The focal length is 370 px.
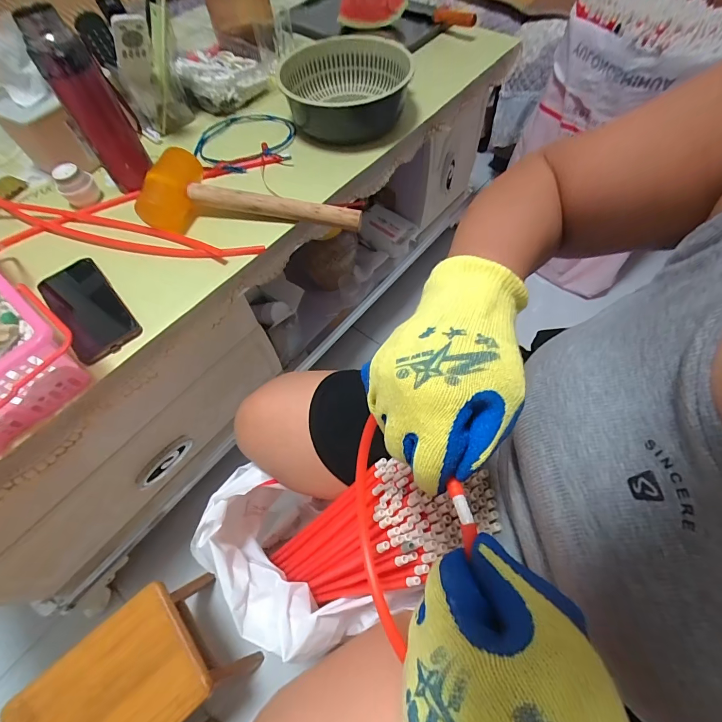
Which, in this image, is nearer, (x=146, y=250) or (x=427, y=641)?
(x=427, y=641)

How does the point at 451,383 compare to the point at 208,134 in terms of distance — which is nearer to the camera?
the point at 451,383

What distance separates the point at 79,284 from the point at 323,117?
46.3cm

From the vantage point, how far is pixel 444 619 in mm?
163

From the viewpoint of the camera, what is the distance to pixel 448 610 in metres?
0.166

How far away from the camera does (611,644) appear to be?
20.1cm

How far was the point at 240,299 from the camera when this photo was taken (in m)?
0.584

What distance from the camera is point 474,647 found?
5.97 inches

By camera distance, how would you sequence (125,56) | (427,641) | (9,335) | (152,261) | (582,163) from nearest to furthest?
(427,641) → (582,163) → (9,335) → (152,261) → (125,56)

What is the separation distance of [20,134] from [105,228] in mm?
218

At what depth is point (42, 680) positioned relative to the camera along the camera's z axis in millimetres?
502

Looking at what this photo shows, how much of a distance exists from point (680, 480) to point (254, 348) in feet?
2.071

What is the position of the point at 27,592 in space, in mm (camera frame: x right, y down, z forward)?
(-521, 362, 574)

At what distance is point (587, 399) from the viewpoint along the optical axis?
242mm

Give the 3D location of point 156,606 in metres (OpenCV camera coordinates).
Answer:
(-0.298, 0.359, 0.536)

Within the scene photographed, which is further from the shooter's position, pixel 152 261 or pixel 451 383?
pixel 152 261

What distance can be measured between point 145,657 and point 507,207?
0.715m

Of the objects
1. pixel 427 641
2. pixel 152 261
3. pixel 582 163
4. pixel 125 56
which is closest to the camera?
pixel 427 641

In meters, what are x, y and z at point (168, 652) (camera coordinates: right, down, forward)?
(-0.269, 0.408, 0.514)

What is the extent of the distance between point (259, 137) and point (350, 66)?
0.717ft

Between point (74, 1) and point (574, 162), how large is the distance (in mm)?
1211

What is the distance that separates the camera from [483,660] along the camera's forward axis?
0.484 ft

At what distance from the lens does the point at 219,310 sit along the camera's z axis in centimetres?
52.9
